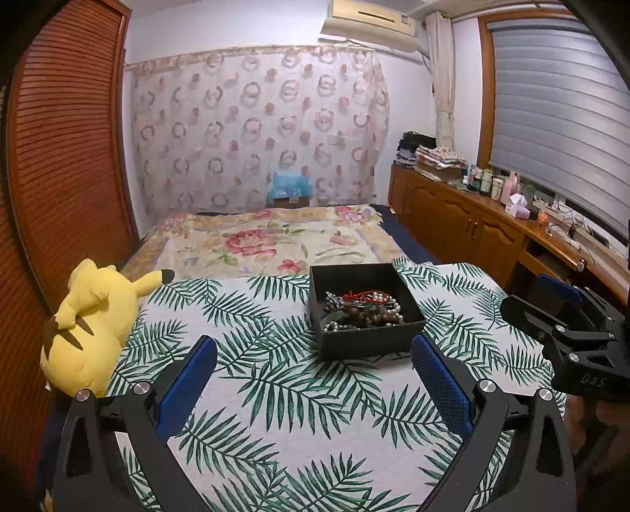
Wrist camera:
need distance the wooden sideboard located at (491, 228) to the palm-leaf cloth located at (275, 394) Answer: 1.44 m.
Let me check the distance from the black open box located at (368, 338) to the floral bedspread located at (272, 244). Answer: 0.93 m.
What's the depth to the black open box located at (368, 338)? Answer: 0.26 m.
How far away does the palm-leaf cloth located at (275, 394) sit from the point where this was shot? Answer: 0.24 m.
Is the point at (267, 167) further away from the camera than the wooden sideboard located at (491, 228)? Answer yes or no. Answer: Yes.
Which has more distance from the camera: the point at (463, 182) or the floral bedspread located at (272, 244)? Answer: The point at (463, 182).
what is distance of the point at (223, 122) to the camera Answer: 1.64 m.
